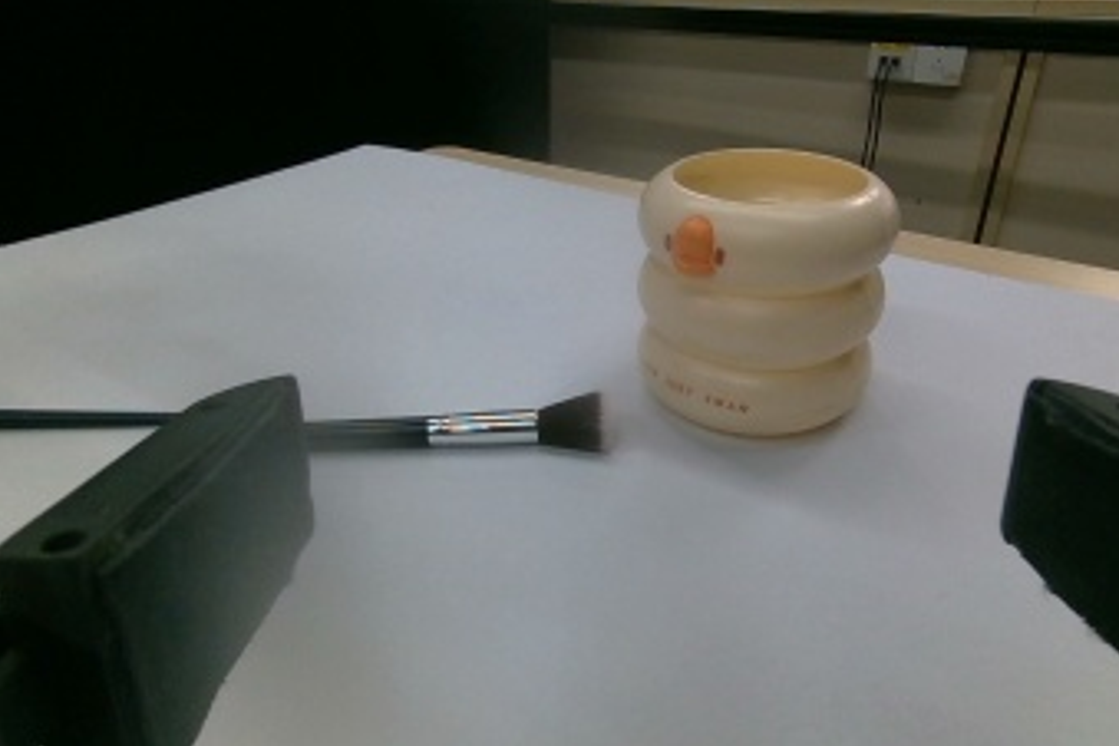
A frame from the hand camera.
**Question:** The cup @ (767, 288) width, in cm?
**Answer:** Around 9.6 centimetres

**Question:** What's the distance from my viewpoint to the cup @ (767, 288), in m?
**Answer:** Around 0.259 metres

